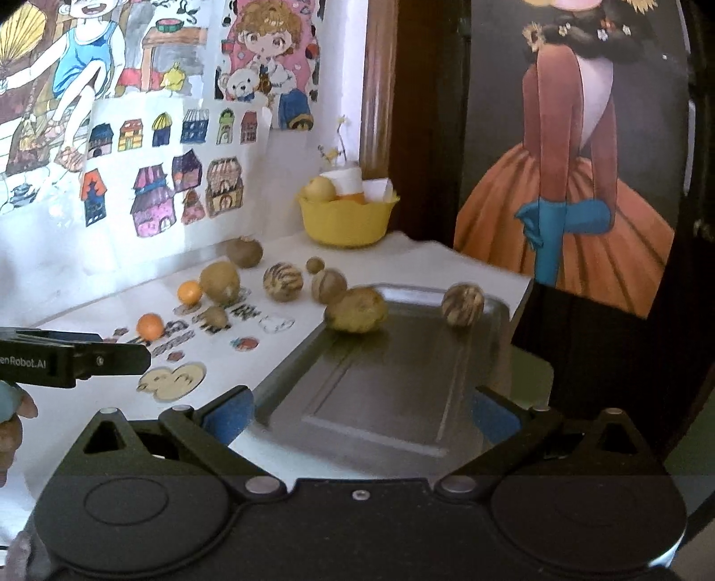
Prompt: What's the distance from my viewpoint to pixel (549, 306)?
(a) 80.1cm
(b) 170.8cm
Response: (a)

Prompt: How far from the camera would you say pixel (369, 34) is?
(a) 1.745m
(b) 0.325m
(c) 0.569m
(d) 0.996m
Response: (c)

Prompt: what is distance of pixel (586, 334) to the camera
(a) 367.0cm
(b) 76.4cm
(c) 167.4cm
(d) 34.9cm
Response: (b)

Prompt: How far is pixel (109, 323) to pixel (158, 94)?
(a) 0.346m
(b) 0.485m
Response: (a)

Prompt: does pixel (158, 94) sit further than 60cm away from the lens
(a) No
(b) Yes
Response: (a)

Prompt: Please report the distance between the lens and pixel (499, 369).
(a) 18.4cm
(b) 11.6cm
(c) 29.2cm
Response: (c)

